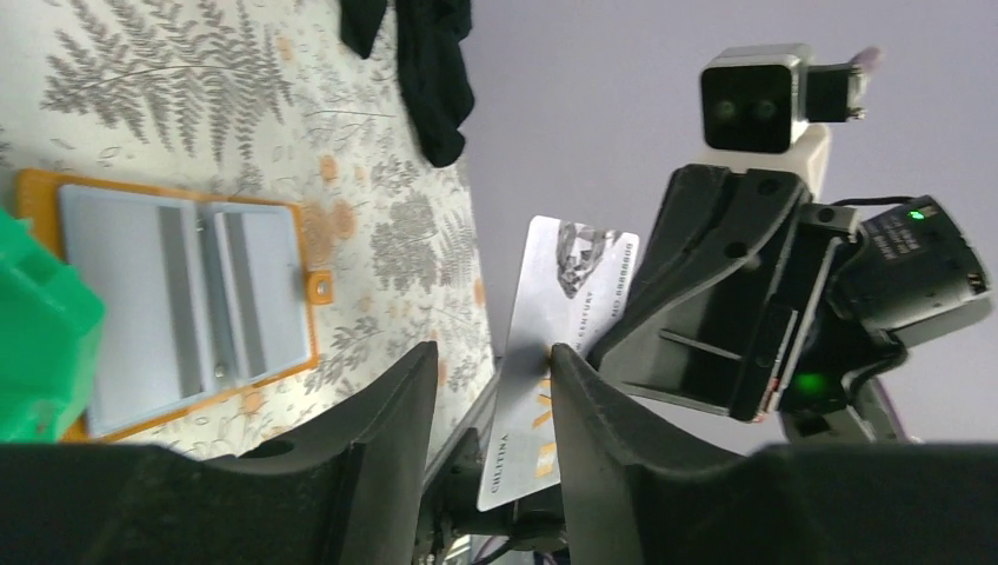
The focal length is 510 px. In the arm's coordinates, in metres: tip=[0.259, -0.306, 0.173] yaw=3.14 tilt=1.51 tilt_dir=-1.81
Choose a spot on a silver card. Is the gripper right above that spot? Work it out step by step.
Silver card: at (567, 288)
Spot straight below the gripper: (95, 385)
Gap right in the picture ≈ -0.005 m (measured parallel to the ground, though from here the point appears right of the landing spot)
Gap up in the picture ≈ 0.015 m
Picture right, in the arm's axes = (cos(yaw), sin(yaw)) = (cos(3.14), sin(3.14)) = (-1.000, 0.002)
Picture up, in the arm's axes = (-sin(yaw), cos(yaw)) = (-0.002, -1.000)
Move = gap right × picture right + gap up × picture up = -0.005 × (-1.000, 0.002) + 0.015 × (-0.002, -1.000) = (0.005, -0.015) m
Target = tip + move = (0.259, -0.306) + (0.005, -0.015) = (0.264, -0.321) m
Distance to move = √(0.005² + (-0.015)²) = 0.016 m
Lined up (within 0.02 m)? 0.016 < 0.02, so yes
